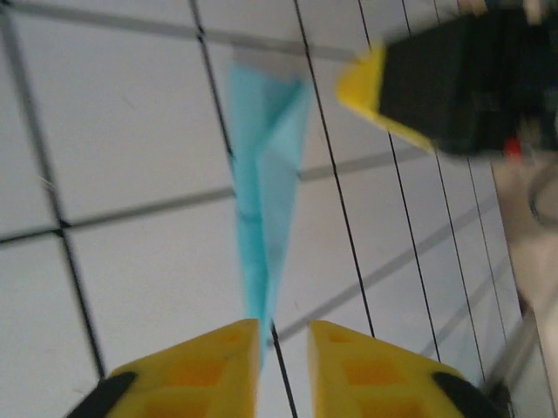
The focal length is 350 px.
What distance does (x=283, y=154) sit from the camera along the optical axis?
249 millimetres

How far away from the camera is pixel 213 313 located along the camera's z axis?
19.7 cm

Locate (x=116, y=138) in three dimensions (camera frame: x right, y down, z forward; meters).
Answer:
(-0.081, -0.037, 0.173)

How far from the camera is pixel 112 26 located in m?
0.178

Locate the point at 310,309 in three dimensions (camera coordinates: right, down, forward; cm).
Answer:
(2.4, 7.1, 24.9)

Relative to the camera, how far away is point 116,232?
168mm

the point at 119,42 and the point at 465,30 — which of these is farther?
the point at 119,42

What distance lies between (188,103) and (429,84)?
0.428 feet

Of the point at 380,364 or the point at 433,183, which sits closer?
the point at 380,364

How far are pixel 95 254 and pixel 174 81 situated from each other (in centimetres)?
10.6

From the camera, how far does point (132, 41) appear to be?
7.27 inches

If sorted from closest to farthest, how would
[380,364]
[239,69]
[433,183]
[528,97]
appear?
[380,364]
[528,97]
[239,69]
[433,183]

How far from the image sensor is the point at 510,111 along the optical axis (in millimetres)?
148

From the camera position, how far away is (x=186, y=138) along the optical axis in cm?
19.9

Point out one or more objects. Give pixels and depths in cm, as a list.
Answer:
- paper plane (266, 174): 23.6 cm

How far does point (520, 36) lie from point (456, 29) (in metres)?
0.025

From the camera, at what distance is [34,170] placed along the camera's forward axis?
149 mm

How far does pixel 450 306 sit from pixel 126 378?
0.412 m
